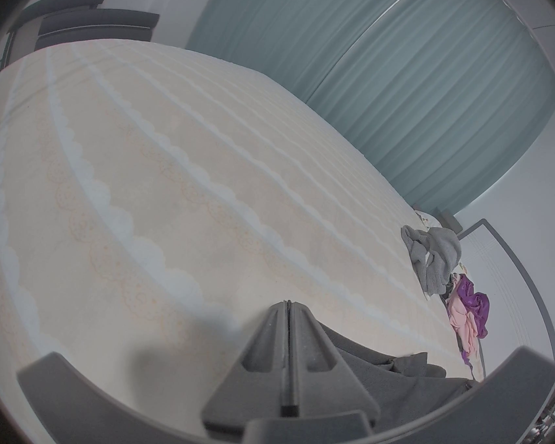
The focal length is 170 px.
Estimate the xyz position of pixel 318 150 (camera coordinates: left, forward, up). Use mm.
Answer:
(-98, 383, 174)

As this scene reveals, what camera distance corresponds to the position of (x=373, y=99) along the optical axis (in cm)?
99.5

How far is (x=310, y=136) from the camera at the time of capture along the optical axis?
16.68 inches

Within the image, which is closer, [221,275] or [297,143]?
[221,275]

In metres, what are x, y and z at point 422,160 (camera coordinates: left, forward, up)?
(-1.189, 1.057, 0.511)

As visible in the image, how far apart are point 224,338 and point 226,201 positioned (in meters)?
0.100

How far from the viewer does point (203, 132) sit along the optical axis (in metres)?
0.176

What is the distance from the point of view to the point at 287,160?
246 mm

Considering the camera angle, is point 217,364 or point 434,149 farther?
point 434,149

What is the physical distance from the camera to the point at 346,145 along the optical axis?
748mm

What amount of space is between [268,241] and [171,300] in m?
0.083

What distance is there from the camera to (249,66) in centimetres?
118.5

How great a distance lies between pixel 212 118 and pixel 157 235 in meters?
0.187

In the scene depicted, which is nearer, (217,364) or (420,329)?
(217,364)

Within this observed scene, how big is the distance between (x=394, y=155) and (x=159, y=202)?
156.2cm

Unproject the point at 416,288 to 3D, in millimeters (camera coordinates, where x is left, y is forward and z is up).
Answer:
(-272, 259, -133)

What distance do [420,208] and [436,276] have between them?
1.379 metres

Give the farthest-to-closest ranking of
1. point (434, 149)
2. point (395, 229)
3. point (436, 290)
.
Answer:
point (434, 149)
point (395, 229)
point (436, 290)

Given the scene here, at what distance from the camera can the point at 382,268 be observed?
8.65 inches

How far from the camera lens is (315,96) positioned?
114.8 centimetres

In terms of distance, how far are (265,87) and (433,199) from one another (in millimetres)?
1615

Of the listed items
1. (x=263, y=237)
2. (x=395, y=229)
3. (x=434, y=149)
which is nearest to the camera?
(x=263, y=237)

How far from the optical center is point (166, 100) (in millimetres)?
174
